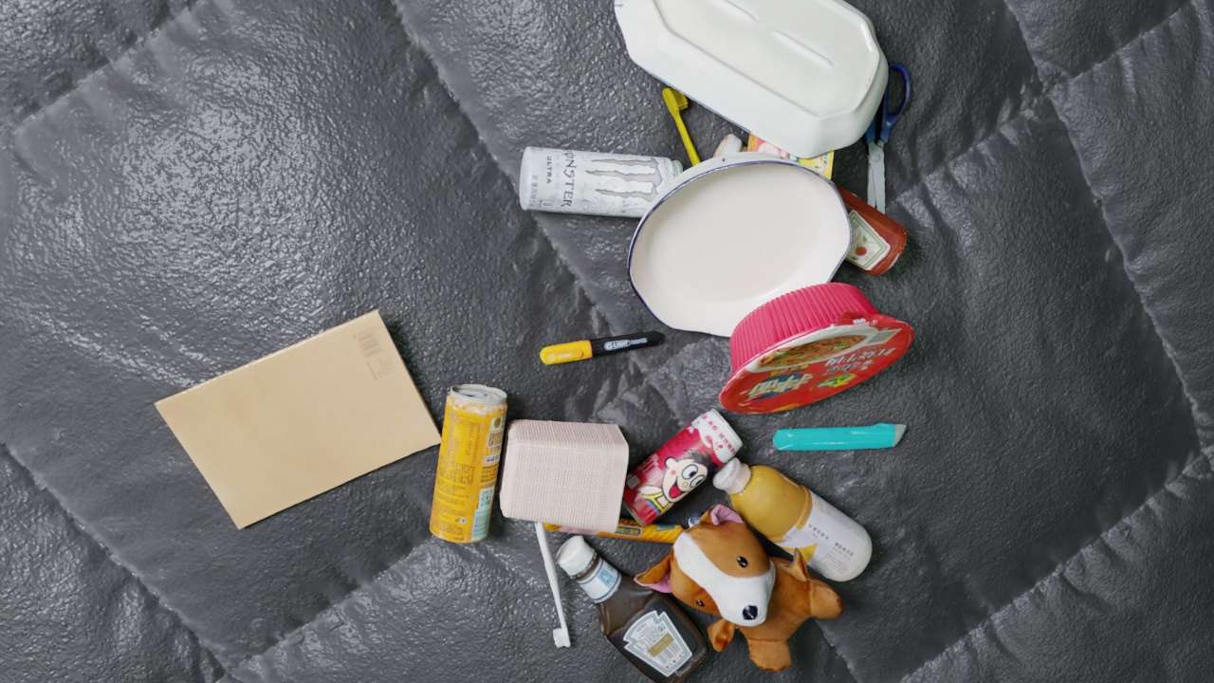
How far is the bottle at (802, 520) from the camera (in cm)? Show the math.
Edge pixels: (720, 469), (866, 566)
True size ≈ 18.5 cm
Size in the image = √((866 − 720)² + (566 − 469)²) = 175 px
Focal length ≈ 870 px
Depth = focal length × true size / size in the image = 870 × 18.5 / 175 = 92.0 cm
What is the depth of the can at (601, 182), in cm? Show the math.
Edge pixels: (521, 159), (682, 172)
True size ≈ 15.0 cm
Size in the image = √((682 − 521)² + (172 − 159)²) = 162 px
Depth = focal length × true size / size in the image = 870 × 15.0 / 162 = 80.6 cm
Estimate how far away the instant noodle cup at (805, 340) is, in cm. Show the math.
Edge pixels: (719, 402), (910, 325)
True size ≈ 19.9 cm
Size in the image = √((910 − 719)² + (402 − 325)²) = 206 px
Depth = focal length × true size / size in the image = 870 × 19.9 / 206 = 84.0 cm
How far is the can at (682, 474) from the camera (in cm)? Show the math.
Edge pixels: (624, 510), (730, 425)
True size ≈ 13.8 cm
Size in the image = √((730 − 624)² + (510 − 425)²) = 136 px
Depth = focal length × true size / size in the image = 870 × 13.8 / 136 = 88.3 cm
